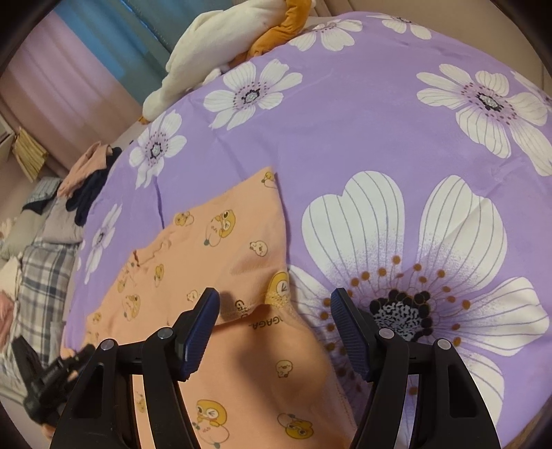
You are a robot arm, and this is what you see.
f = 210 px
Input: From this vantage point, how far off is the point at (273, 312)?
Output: 5.4 in.
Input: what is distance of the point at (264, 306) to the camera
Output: Approximately 5.6 in.
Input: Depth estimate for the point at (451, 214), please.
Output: Estimated at 4.6 in.
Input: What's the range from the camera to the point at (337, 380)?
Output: The camera is 4.0 in from the point at (337, 380).
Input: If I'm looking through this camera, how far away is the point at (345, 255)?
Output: About 5.7 in from the camera.
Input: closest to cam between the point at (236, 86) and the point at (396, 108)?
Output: Looks like the point at (396, 108).
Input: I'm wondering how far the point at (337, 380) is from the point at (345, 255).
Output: Close to 3.3 in.
